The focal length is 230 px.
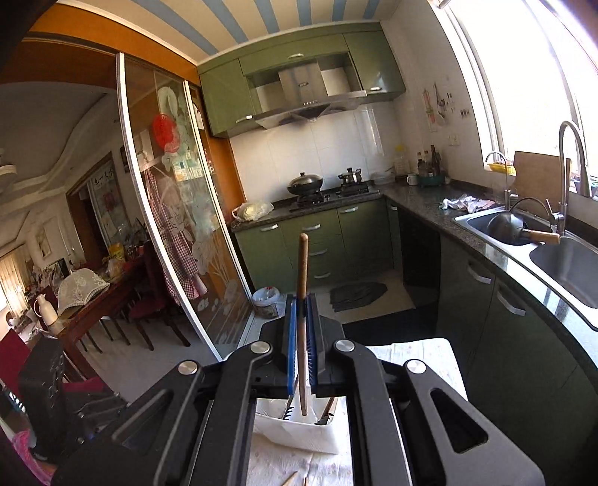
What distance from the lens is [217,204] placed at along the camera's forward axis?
5.791 feet

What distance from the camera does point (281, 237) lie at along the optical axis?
1.900m

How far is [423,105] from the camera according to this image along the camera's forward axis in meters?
1.429

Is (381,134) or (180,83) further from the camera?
(381,134)

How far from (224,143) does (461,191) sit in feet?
6.902

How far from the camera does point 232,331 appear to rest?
62.15 inches

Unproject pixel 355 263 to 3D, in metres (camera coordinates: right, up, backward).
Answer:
(0.512, -0.139, -1.949)

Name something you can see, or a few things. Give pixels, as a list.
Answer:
- single brown chopstick [302, 261]

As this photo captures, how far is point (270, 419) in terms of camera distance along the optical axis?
24.1cm

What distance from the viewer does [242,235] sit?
191.2 centimetres

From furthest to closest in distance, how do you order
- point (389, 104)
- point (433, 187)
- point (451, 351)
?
1. point (389, 104)
2. point (433, 187)
3. point (451, 351)

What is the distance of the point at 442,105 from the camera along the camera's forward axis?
1.182m

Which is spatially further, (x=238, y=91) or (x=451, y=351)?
(x=238, y=91)

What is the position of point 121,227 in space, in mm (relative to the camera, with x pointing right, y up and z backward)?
(-2620, 296, -2701)

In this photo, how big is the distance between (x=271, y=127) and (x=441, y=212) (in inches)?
69.15

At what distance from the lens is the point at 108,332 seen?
79.57 inches

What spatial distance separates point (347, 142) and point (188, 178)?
1533 mm

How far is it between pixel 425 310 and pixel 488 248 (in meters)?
0.812
